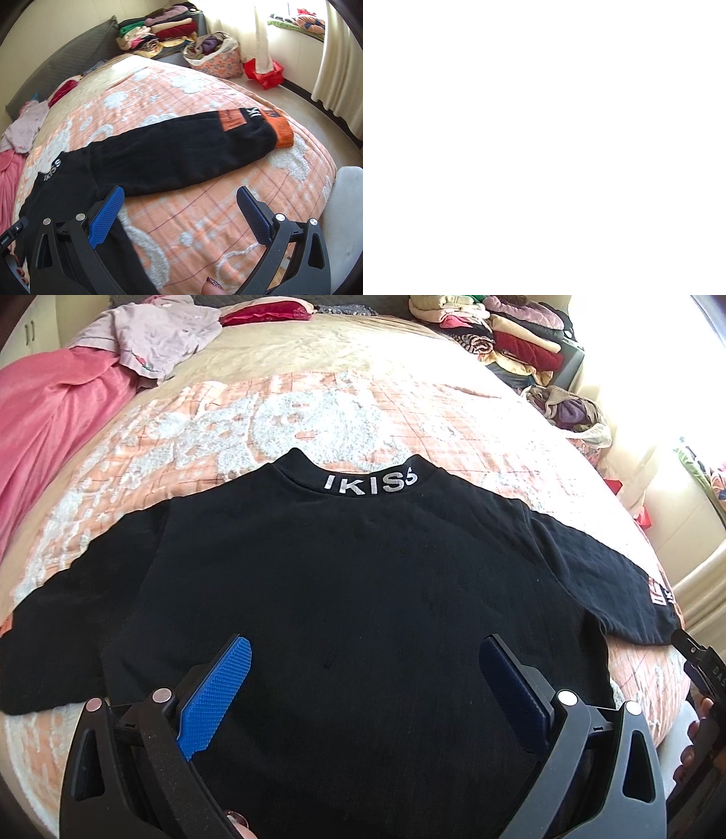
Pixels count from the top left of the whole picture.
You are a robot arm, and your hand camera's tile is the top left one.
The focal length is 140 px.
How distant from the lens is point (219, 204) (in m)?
0.158

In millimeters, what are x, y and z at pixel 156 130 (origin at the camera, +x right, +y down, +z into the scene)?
(-43, -32, 242)

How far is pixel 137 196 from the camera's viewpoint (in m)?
0.182

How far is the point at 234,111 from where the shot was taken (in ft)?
0.774

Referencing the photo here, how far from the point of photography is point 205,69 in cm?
116.5

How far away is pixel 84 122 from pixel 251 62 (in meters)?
1.392

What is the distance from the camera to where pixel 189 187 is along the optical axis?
178 mm

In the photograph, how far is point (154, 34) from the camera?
114.0 centimetres

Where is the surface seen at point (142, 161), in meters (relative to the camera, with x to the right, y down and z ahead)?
(-0.059, 0.020, 0.210)

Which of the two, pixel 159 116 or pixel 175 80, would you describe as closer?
pixel 159 116

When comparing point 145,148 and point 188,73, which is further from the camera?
point 188,73

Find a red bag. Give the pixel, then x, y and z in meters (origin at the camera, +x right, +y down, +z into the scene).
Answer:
(269, 80), at (0.804, -0.616, 0.959)

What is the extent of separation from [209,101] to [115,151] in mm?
212

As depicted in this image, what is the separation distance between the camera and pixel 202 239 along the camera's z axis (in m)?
0.135

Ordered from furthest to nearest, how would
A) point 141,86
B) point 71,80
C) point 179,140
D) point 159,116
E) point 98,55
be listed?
point 98,55, point 71,80, point 141,86, point 159,116, point 179,140

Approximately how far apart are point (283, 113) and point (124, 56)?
4.598 ft

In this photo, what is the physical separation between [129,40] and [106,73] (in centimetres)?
71.2

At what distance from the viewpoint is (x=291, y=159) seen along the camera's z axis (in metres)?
0.164

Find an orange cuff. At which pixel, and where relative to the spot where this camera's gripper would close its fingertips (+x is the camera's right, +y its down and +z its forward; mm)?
(282,133), offset (157, -61, 43)
